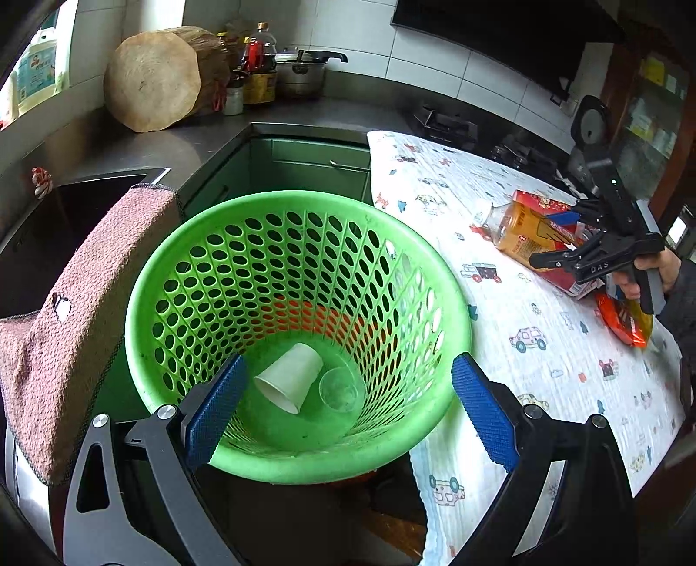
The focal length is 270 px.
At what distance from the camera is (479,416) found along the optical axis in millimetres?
85

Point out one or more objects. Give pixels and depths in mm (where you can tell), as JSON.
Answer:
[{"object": "green perforated plastic basket", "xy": [300, 331], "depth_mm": 415}, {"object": "white paper cup", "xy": [289, 376], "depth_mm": 330}, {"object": "orange-red foil snack wrapper", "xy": [626, 322]}, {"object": "clear plastic cup", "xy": [339, 389]}]

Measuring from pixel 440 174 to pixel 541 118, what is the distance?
112.1cm

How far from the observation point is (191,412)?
6.9cm

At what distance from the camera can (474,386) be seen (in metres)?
0.093

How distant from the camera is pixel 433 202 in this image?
1.138ft

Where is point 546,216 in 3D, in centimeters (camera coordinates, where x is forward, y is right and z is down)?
(27.5, 25.5, -8.4)

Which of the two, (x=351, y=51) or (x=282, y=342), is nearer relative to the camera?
(x=282, y=342)

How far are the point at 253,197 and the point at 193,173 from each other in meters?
0.183

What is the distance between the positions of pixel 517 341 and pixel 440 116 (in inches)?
32.36

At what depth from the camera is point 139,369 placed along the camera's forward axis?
12.2 centimetres

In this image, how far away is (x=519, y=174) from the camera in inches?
23.42

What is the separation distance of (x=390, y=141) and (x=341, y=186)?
22.5 cm

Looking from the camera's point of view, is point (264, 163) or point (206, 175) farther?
point (264, 163)

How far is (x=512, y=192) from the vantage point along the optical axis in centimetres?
46.6

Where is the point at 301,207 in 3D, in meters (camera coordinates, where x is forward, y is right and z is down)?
(0.283, -0.054, -0.081)

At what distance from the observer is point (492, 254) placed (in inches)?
11.36

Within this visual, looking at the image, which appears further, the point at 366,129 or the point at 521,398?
the point at 366,129
